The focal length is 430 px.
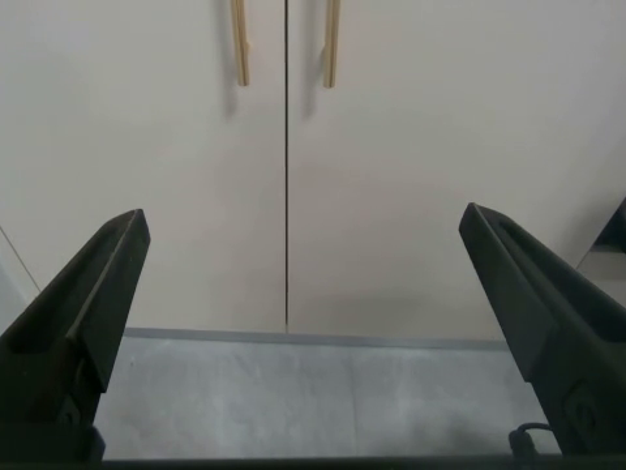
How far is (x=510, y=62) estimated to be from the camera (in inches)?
15.42

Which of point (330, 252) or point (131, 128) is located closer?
point (131, 128)

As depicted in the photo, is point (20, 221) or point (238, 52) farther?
point (20, 221)

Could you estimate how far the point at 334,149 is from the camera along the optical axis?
0.446m

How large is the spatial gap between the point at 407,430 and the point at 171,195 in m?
0.521

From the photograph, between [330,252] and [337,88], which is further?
[330,252]

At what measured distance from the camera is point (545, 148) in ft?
1.488

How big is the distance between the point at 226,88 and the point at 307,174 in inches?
4.87

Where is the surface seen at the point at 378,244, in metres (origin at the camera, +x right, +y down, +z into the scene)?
(0.080, 0.012, 0.539)

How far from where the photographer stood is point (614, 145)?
17.89 inches

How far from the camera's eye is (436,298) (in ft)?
2.004

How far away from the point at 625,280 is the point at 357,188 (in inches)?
15.35

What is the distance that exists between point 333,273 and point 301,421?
281 mm

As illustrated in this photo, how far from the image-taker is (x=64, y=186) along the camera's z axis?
1.546 feet

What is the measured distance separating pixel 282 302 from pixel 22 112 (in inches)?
15.32

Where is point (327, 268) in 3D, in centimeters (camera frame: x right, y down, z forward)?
(1.9, 4.3, 56.4)

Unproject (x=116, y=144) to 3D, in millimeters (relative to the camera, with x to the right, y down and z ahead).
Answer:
(-207, -96, 435)

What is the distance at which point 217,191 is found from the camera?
18.78 inches

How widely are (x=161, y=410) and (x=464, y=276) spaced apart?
0.522 m

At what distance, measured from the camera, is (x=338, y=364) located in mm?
751

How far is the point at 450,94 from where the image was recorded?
410mm
